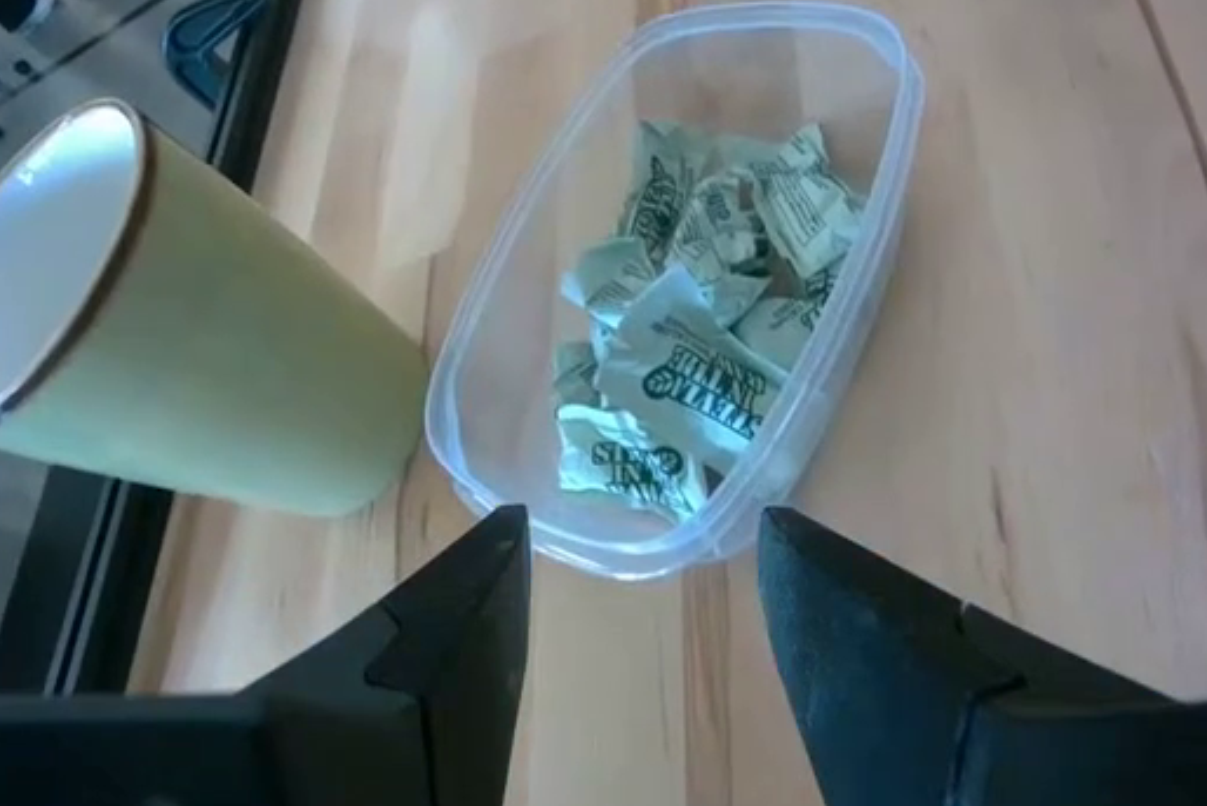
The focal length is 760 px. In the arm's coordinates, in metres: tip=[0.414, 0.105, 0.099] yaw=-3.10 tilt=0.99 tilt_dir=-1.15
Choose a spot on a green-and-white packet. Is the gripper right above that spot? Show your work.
Green-and-white packet: pixel (682, 374)
Going straight down, the gripper lands at: (808, 660)
Offset right in the picture ≈ -0.010 m
Offset up in the picture ≈ 0.057 m
Picture right, in the arm's axes = (cos(yaw), sin(yaw)) = (cos(-3.10), sin(-3.10)) = (-0.999, -0.042)
Picture up, in the arm's axes = (-sin(yaw), cos(yaw)) = (0.042, -0.999)
Move = offset right * picture right + offset up * picture up = -0.010 * (-0.999, -0.042) + 0.057 * (0.042, -0.999) = (0.012, -0.057) m
Goal = tip + move = (0.414, 0.105) + (0.012, -0.057) = (0.426, 0.048) m
Distance to move = sqrt(0.012^2 + (-0.057)^2) = 0.058 m
Lined up (within 0.02 m)? 0.058 >= 0.02, so no
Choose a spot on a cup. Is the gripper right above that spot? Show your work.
Cup: pixel (144, 348)
Going straight down, the gripper lands at: (808, 660)
Offset right in the picture ≈ -0.117 m
Offset up in the picture ≈ 0.061 m
Picture right, in the arm's axes = (cos(yaw), sin(yaw)) = (cos(-3.10), sin(-3.10)) = (-0.999, -0.042)
Picture up, in the arm's axes = (-sin(yaw), cos(yaw)) = (0.042, -0.999)
Move = offset right * picture right + offset up * picture up = -0.117 * (-0.999, -0.042) + 0.061 * (0.042, -0.999) = (0.119, -0.056) m
Goal = tip + move = (0.414, 0.105) + (0.119, -0.056) = (0.533, 0.049) m
Distance to move = sqrt(0.119^2 + (-0.056)^2) = 0.132 m
Lined up (within 0.02 m)? 0.132 >= 0.02, so no
